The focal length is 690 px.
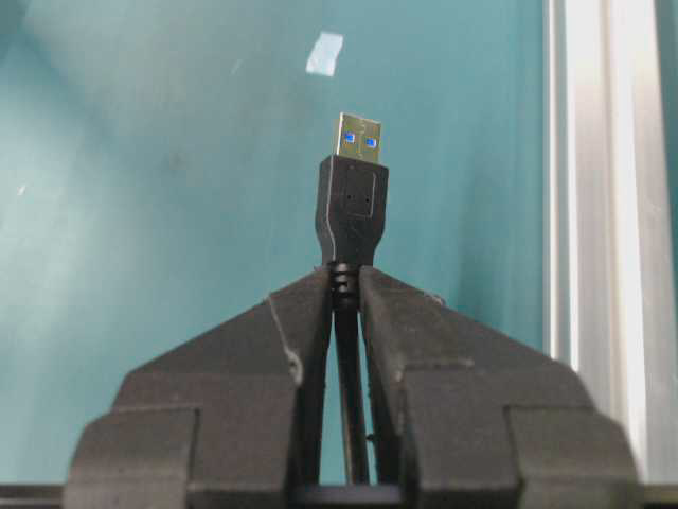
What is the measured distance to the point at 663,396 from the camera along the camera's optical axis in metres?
0.18

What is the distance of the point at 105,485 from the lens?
6.4 cm

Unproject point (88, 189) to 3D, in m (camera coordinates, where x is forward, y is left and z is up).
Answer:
(0.238, 0.085, 0.026)

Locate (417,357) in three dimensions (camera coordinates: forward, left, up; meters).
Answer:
(0.086, -0.010, -0.012)

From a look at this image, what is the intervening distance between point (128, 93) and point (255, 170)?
0.189ft

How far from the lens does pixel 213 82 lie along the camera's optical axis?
0.826 ft

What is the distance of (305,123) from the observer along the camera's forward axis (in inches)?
9.62

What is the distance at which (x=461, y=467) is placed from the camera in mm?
66

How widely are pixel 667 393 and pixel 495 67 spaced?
0.424 ft

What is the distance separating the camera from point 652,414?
0.18 meters

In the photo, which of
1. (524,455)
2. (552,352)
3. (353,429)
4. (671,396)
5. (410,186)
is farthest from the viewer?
(410,186)

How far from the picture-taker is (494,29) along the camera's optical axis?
256 mm

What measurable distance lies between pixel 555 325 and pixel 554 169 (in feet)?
0.17

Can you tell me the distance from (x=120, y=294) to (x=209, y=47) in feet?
0.33

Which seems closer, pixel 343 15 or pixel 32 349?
pixel 32 349

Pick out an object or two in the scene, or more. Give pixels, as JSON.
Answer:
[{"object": "wire", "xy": [352, 206]}]

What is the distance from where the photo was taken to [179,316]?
221 millimetres
